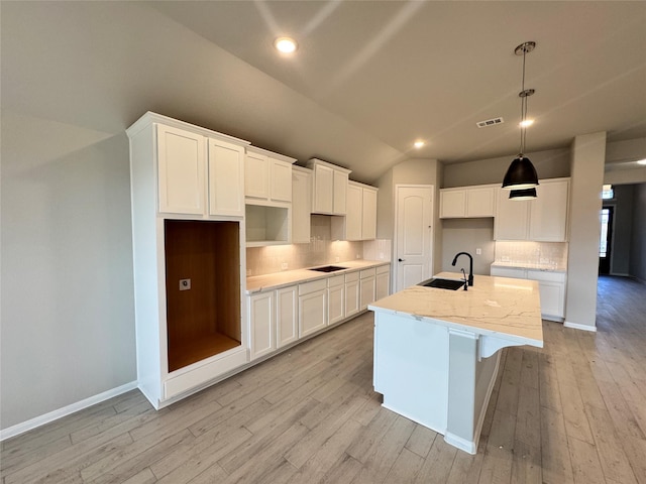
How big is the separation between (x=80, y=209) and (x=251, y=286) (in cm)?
160

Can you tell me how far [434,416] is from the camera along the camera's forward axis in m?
1.98

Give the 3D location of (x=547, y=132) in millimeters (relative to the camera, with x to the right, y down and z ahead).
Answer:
(3182, -1552, 3752)

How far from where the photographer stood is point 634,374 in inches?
106

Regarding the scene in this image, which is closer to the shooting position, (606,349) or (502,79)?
(502,79)

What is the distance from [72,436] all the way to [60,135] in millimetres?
2272

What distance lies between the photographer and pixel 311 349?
3330mm

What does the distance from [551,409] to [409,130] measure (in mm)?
3388

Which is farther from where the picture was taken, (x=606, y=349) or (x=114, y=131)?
(x=606, y=349)

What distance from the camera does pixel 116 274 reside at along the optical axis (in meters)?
2.37

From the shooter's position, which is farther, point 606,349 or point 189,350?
point 606,349

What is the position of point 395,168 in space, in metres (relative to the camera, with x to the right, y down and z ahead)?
(1.40, -1.42, 5.14)

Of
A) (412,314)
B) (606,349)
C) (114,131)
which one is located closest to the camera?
(412,314)

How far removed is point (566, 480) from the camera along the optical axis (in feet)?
5.17

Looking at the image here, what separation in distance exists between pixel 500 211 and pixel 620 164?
1985 millimetres

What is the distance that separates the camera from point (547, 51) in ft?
6.82

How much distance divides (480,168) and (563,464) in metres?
4.67

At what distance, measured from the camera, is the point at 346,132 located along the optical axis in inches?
143

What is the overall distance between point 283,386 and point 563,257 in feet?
16.2

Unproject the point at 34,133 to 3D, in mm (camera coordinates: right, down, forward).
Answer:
(-2133, -803, 1960)

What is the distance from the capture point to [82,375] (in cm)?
223

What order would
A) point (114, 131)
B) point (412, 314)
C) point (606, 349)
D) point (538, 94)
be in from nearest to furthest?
point (412, 314), point (114, 131), point (538, 94), point (606, 349)

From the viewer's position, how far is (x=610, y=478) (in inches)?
62.4
